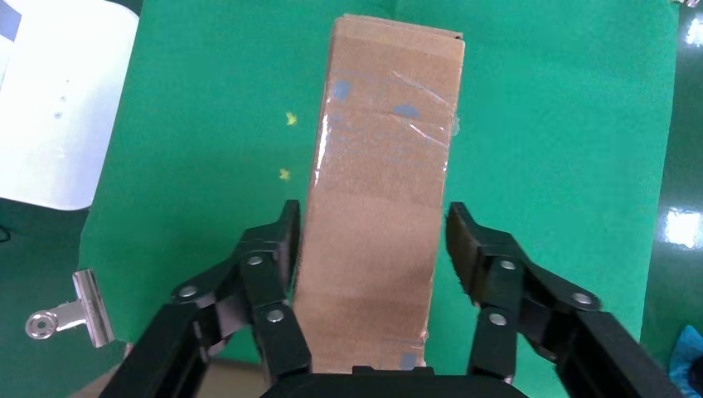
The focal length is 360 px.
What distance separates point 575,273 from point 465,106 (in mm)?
210

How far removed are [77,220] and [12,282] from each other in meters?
0.094

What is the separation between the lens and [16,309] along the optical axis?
381mm

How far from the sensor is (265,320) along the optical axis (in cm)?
8.9

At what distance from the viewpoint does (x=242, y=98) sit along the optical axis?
368mm

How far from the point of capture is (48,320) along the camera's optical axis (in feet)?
1.012

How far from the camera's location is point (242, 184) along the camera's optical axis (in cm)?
36.0

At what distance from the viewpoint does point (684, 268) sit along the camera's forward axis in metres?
0.379

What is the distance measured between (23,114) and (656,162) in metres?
0.686

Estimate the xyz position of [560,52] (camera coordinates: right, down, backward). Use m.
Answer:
(0.224, -0.163, -0.387)

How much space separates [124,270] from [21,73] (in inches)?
10.08

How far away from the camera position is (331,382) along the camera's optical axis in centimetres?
7.1

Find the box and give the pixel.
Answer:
(381,191)

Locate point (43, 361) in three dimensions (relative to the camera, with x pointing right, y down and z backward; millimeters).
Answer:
(-327, 166, -378)

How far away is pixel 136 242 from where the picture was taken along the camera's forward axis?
1.159 ft
